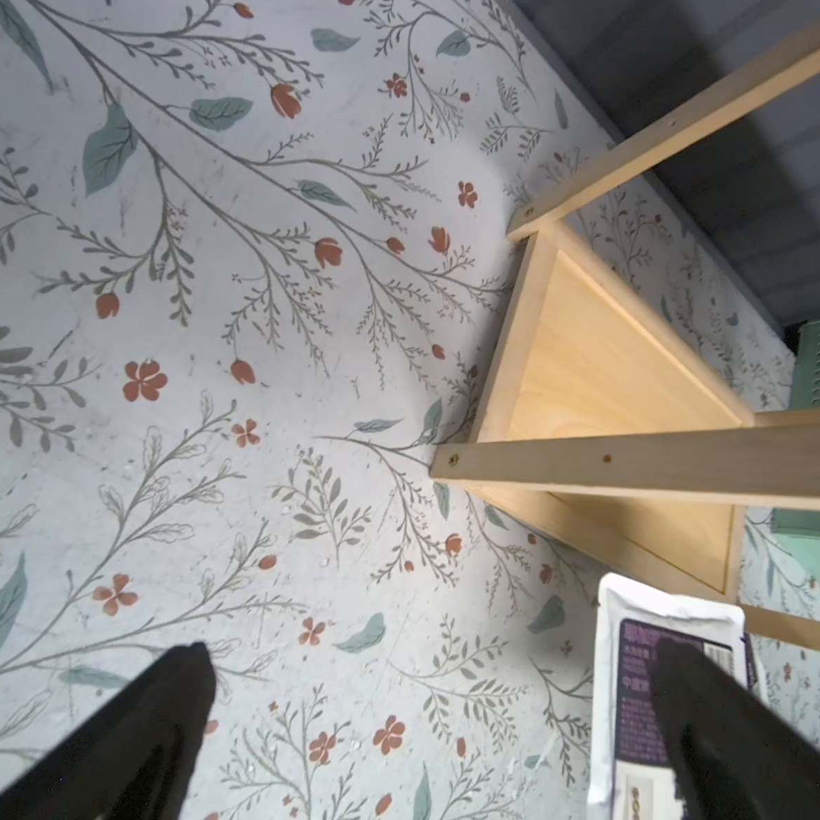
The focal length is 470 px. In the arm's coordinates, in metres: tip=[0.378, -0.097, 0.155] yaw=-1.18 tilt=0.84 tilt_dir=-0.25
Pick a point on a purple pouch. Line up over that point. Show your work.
Purple pouch: at (636, 636)
Spot straight below the gripper: (256, 571)
Offset right in the picture ~ 0.162 m
Offset up in the picture ~ -0.033 m
Picture right, in the arm's axes = (cos(yaw), sin(yaw)) = (cos(-1.18), sin(-1.18)) = (0.381, -0.925)
Picture up, in the arm's axes = (-sin(yaw), cos(yaw)) = (0.925, 0.381)
Move = offset right * picture right + offset up * picture up = 0.162 * (0.381, -0.925) + (-0.033) * (0.925, 0.381) = (0.031, -0.162) m
Target = tip + move = (0.378, -0.097) + (0.031, -0.162) = (0.409, -0.259) m
Distance to move = sqrt(0.031**2 + (-0.162)**2) = 0.165 m
Lined up before moving (within 0.02 m)? 0.165 >= 0.02, so no
